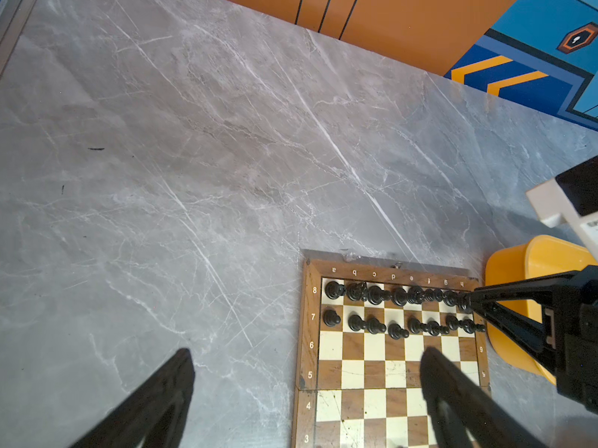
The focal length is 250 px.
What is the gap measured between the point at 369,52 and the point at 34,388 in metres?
0.535

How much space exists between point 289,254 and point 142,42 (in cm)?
29.3

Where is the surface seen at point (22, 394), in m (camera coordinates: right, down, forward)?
(-0.222, 0.129, 0.214)

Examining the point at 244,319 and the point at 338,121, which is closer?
the point at 244,319

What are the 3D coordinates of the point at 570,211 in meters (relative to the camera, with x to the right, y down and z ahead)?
(0.188, -0.008, 0.167)

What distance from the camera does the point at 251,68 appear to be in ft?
1.091

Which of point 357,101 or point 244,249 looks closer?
point 244,249

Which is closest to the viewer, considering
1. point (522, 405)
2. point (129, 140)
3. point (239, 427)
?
point (239, 427)

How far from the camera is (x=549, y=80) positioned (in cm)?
43.0

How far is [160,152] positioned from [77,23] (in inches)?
6.66

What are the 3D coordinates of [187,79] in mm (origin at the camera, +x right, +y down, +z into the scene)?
(-134, -163, 307)

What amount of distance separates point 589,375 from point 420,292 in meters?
0.149

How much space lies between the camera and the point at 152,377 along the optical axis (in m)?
0.080

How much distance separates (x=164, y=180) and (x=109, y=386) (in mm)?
184

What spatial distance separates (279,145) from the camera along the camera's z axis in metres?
0.318

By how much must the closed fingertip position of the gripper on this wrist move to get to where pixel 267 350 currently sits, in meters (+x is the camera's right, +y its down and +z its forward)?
(-0.035, 0.072, 0.169)

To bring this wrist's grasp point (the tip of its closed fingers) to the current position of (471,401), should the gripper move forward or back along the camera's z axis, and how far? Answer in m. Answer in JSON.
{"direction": "back", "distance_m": 0.028}

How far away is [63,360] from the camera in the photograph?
8.84 inches

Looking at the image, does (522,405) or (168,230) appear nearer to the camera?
(168,230)

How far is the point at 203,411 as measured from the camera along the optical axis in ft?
0.786

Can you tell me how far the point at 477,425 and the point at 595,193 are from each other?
0.186 meters

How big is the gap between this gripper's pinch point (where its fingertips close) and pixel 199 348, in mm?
194

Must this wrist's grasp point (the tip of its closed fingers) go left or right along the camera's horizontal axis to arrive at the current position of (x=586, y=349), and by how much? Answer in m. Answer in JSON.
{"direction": "right", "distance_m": 0.174}

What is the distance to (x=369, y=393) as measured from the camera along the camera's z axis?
263mm

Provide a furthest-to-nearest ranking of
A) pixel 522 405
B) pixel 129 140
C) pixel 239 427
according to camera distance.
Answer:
pixel 522 405 → pixel 129 140 → pixel 239 427

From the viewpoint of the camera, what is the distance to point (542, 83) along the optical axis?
1.429 feet

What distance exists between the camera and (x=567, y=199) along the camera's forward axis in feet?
0.549
